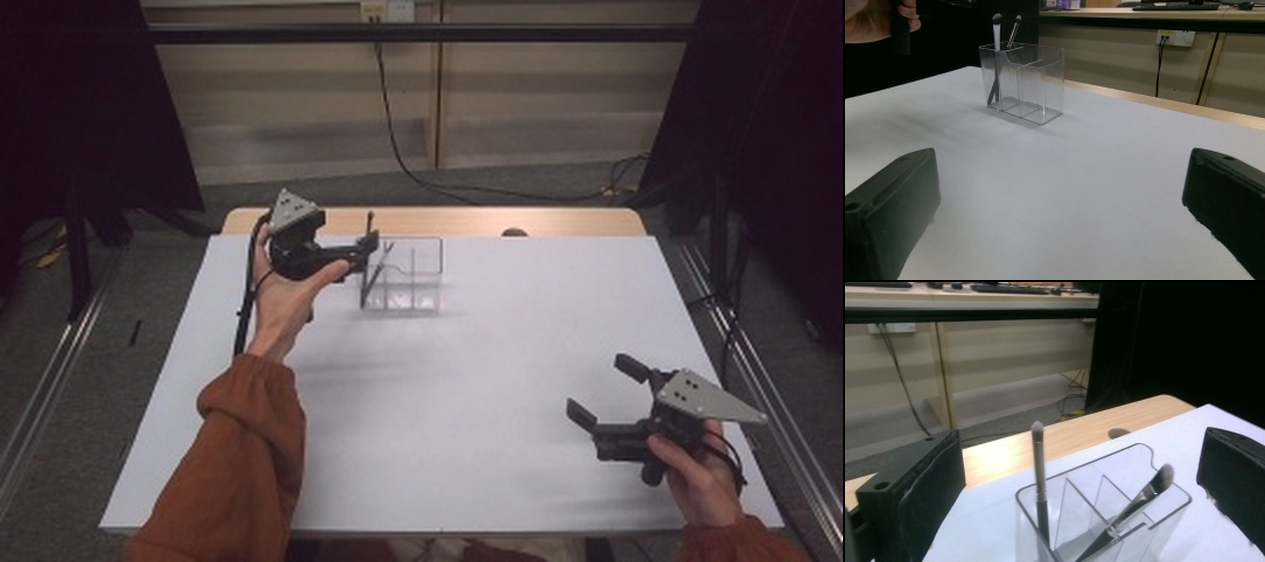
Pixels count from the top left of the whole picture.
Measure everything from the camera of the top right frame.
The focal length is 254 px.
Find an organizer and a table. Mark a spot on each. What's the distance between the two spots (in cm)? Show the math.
Organizer: at (1025, 82), depth: about 35.5 cm
Table: at (1060, 215), depth: about 22.2 cm
Offset across the image: about 15.1 cm
Depth offset = 35.5 - 22.2 = 13.3 cm
Straight-line distance = sqrt(offset across the image^2 + depth offset^2) = sqrt(15.1^2 + 13.3^2) = 20.1 cm
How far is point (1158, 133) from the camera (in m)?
0.34
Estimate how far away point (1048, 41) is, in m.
1.68
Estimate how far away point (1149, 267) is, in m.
0.18
